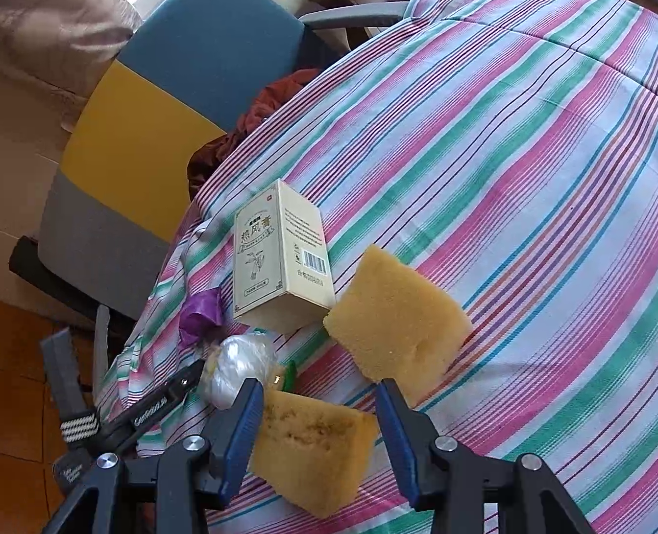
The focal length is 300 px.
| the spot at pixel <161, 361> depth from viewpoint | 329 millimetres |
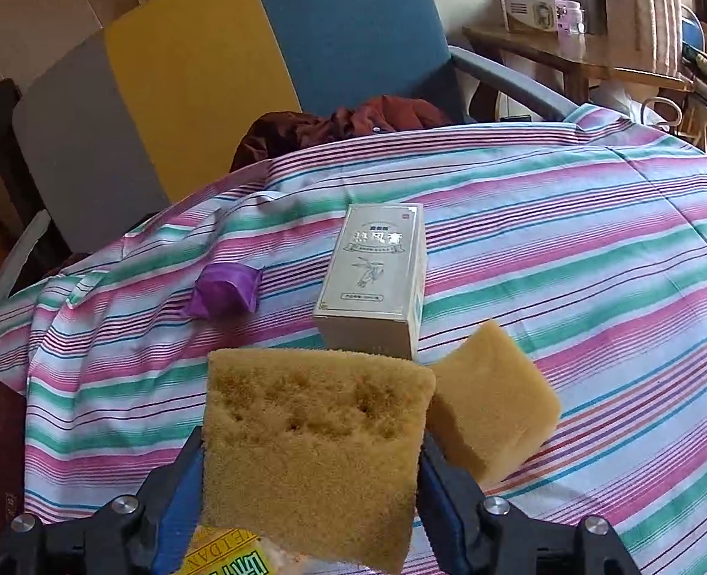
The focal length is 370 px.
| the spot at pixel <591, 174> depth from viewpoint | 318 millimetres |
